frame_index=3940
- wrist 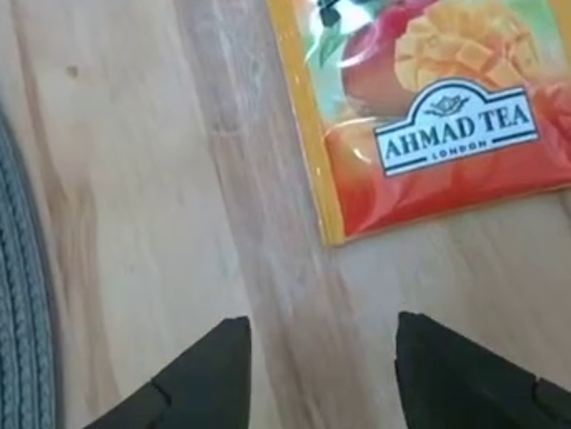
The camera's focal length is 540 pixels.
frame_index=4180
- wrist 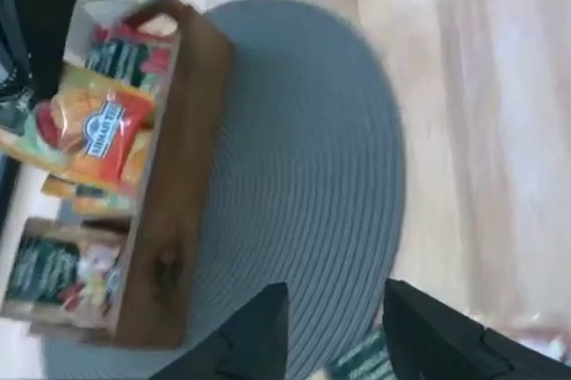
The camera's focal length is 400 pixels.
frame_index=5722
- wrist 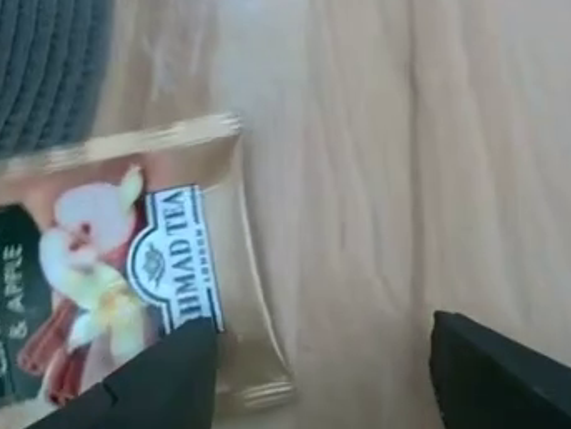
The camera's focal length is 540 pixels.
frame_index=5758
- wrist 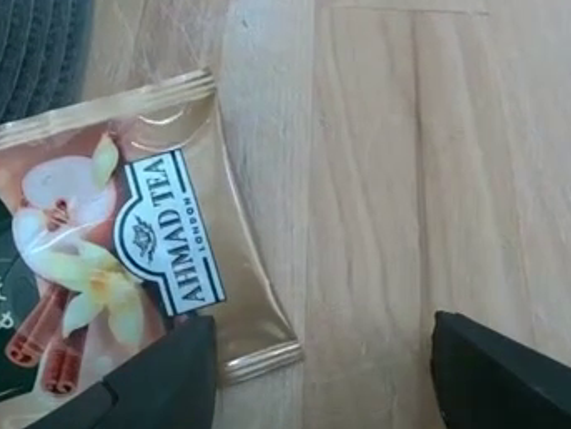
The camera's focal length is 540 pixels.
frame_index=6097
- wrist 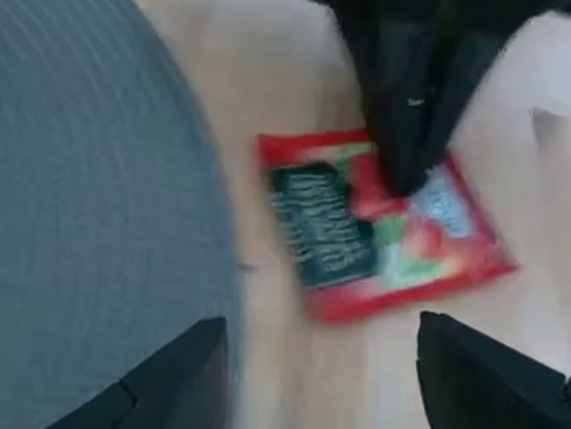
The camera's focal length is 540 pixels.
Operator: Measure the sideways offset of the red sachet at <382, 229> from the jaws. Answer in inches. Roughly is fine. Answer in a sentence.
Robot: The side-to-side move that centers the gripper on the red sachet at <382, 229> is 1 inch right.
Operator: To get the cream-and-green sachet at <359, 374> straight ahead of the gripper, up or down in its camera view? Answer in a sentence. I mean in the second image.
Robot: As shown by the wrist cam, the gripper reaches the cream-and-green sachet at <359, 374> in aim by moving down.
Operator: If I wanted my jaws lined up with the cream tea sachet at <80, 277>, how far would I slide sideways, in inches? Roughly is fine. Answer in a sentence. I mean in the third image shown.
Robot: Compared with the fingertips, the cream tea sachet at <80, 277> sits off to the side by 2 inches left.
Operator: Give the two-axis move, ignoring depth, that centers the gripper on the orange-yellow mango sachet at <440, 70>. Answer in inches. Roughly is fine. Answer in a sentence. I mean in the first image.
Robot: To center the orange-yellow mango sachet at <440, 70> on the tool axis, the gripper moves 1 inch right and 2 inches up.
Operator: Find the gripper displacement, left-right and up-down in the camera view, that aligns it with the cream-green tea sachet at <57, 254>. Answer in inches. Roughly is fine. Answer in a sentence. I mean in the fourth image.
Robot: Aiming the tool tip at the cream-green tea sachet at <57, 254> without moving forward requires 2 inches left and 1 inch up.
